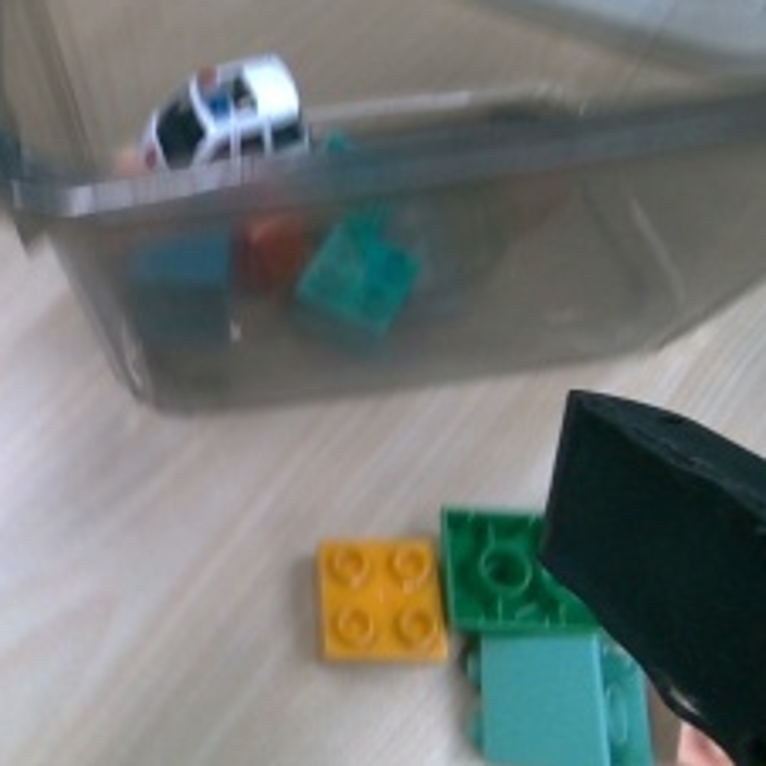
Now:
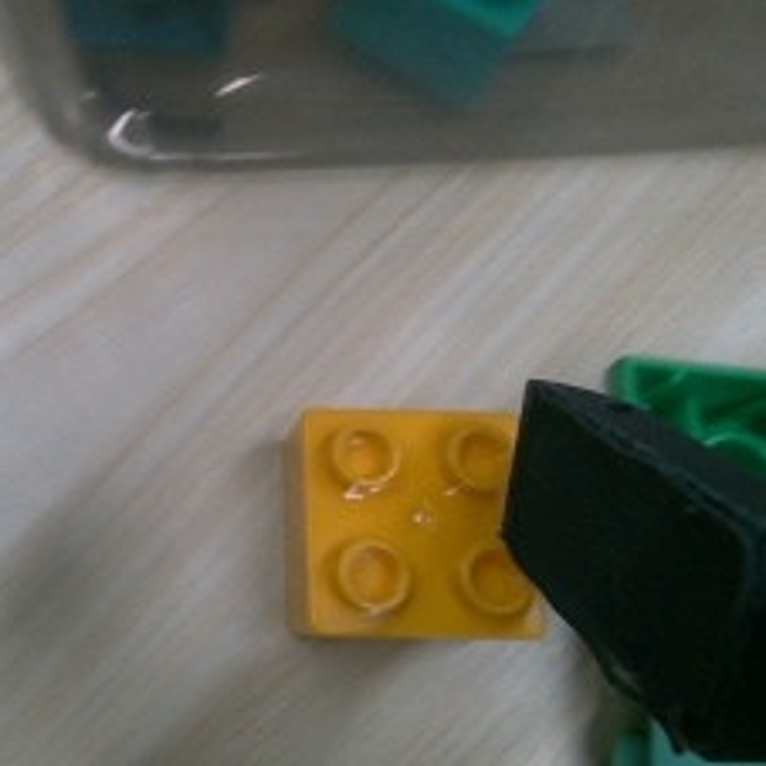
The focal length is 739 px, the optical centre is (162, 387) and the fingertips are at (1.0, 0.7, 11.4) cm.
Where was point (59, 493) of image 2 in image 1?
[157, 601]
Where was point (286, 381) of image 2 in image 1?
[280, 529]
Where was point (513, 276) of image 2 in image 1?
[405, 457]
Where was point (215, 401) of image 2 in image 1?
[242, 542]
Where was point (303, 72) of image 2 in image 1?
[272, 342]
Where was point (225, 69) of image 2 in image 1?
[228, 347]
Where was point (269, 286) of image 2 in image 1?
[266, 474]
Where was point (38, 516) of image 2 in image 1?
[147, 615]
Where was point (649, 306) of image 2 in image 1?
[485, 469]
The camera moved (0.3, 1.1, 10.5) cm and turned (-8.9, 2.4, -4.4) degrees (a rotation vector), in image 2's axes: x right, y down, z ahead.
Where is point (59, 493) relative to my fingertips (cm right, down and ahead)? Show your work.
Match in image 1: (157, 601)
Lens distortion: small
Corrected for the turn = (157, 601) rotated by (8.9, -2.4, 4.4) degrees = (115, 479)
Shift in x = 115 - 59 = 56 px
Pixels from centre = 115 - 162 = -47 px
Depth = (focal length * move right - pixels from centre * move ahead) / shift = (739 * 0.3 - (-47) * 10.5) / 56 = (221.7 - (-493.5)) / 56 = 715.2 / 56 = 12.8 cm
Right of the camera = (x - centre x) * depth / focal length = (59 - 162) * 12.8 / 739 = -1.8 cm
Down from the camera = (y - centre y) * depth / focal length = (493 - 387) * 12.8 / 739 = 1.8 cm
Offset = (right, down, depth) - fingertips = (-1.8, 1.8, 12.8) - (1.0, 0.7, 11.4) = (-2.8, 1.1, 1.4) cm
Is that point where the fingertips would close? maybe
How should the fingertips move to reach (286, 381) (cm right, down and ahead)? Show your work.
Match in image 1: (280, 529)
Lens distortion: small
Corrected for the turn = (280, 529) rotated by (8.9, -2.4, 4.4) degrees = (240, 419)
Shift in x = 240 - 286 = -46 px
Pixels from centre = 240 - 162 = 78 px
Depth = (focal length * move right - pixels from centre * move ahead) / shift = (739 * 0.3 - 78 * 10.5) / (-46) = (221.7 - 819) / (-46) = -597.3 / (-46) = 13.0 cm
Right of the camera = (x - centre x) * depth / focal length = (286 - 162) * 13.0 / 739 = 2.2 cm
Down from the camera = (y - centre y) * depth / focal length = (381 - 387) * 13.0 / 739 = -0.1 cm
Offset = (right, down, depth) - fingertips = (2.2, -0.1, 13.0) - (1.0, 0.7, 11.4) = (1.2, -0.8, 1.6) cm
Is that point where the fingertips would close? no
